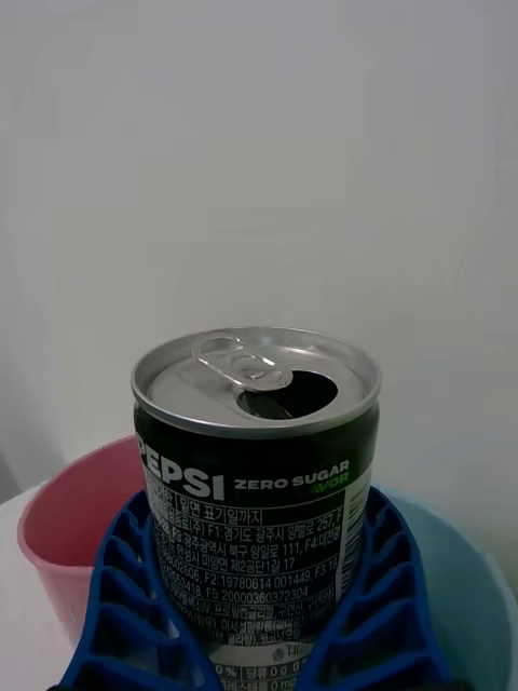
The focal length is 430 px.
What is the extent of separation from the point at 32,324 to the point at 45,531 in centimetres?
39.6

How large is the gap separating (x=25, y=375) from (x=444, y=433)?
68.6cm

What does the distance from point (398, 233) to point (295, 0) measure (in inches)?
5.11

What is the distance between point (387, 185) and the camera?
21.7cm

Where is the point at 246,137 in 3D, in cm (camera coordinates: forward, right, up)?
(26.1, -0.5, 13.1)

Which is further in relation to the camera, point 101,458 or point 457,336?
point 101,458

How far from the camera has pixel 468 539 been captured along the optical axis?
214 mm

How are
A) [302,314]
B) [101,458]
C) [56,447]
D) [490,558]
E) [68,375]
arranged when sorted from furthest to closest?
[56,447], [68,375], [101,458], [302,314], [490,558]

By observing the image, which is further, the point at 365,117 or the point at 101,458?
the point at 101,458

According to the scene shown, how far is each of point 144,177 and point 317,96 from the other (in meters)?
0.17

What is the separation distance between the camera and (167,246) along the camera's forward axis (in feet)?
1.15

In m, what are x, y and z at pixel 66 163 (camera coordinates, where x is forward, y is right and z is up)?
(0.418, -0.187, 0.184)

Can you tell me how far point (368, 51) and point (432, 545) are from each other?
0.26m

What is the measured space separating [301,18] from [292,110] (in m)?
0.04

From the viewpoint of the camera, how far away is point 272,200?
10.38 inches

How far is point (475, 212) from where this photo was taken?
199 mm

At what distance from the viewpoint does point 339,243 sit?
24.5cm

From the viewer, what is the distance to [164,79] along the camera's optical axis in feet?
0.95

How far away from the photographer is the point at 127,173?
0.35 metres

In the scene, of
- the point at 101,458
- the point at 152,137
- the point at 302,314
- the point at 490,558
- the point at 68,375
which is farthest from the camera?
the point at 68,375

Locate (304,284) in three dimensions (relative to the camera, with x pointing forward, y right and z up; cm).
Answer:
(27.0, 3.2, 4.1)

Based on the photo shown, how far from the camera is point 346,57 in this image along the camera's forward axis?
0.21 metres

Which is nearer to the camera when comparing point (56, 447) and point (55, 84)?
point (55, 84)
